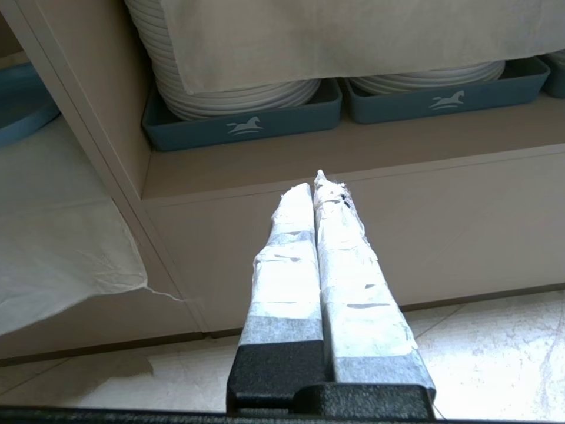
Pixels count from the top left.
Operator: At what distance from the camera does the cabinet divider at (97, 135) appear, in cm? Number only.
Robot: 37.0
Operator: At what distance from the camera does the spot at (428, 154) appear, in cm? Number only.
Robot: 41.7
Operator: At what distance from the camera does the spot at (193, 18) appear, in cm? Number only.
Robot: 37.6
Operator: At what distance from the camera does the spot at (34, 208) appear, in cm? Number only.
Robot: 41.6
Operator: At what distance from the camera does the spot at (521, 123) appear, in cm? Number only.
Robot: 43.6
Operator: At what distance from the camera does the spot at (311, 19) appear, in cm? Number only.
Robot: 37.3
